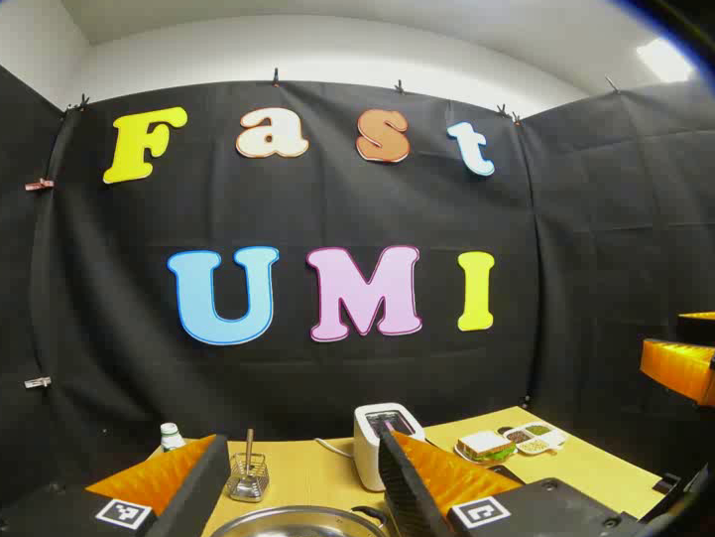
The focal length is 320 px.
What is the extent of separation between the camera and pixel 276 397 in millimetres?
893

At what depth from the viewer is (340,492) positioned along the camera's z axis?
0.537 meters

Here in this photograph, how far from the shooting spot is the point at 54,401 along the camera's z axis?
22.23 inches

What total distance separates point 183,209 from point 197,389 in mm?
635

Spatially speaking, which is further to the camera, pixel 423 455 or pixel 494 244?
pixel 494 244

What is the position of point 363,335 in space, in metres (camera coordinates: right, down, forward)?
(0.021, 0.234, 0.970)

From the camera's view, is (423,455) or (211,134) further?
(211,134)

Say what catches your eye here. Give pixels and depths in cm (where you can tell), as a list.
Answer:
- small wire basket (248, 479)
- tan table (313, 479): 59.0 cm
- white toaster (375, 440)
- bottle (172, 437): 48.9 cm

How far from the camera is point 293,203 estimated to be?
3.146 feet

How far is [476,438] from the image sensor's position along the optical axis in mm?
660

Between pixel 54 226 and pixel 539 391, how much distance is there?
1995 millimetres

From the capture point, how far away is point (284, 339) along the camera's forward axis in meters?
0.915

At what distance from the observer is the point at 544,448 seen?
564 millimetres

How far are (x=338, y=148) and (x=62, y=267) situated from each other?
1.033 meters

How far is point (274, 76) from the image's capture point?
103.3cm

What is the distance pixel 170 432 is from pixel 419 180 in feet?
3.641

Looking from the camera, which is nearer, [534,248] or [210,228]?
[210,228]

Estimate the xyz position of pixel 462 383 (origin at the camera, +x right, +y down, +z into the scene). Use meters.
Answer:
(0.391, 0.454, 1.041)
